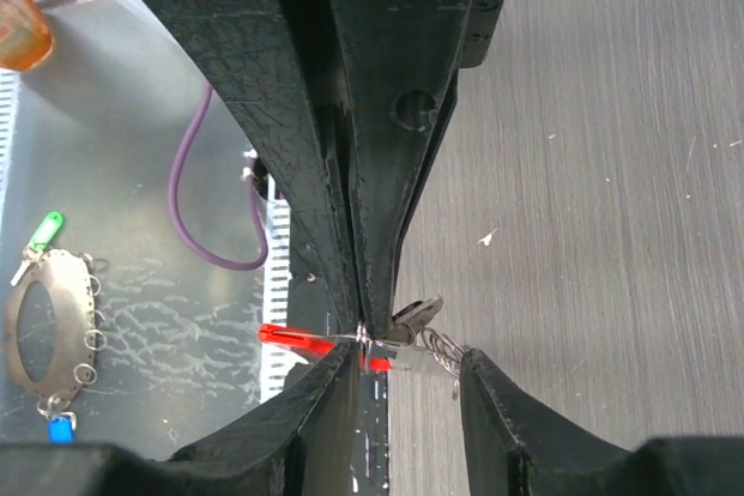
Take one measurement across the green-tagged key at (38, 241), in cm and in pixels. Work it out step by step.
Actual size ≈ 9.8 cm
Edge pixels: (11, 283), (59, 212)
Apparent size = √((59 − 11)² + (283 − 212)²) = 86 px
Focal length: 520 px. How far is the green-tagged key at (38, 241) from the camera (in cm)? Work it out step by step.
Distance from the camera = focal length × actual size / apparent size = 520 × 9.8 / 86 = 59.3 cm
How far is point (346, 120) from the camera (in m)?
0.108
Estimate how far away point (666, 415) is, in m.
0.447
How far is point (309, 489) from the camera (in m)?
0.085
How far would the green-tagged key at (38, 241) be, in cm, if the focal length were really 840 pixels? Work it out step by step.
Distance from the camera = focal length × actual size / apparent size = 840 × 9.8 / 86 = 95.7 cm
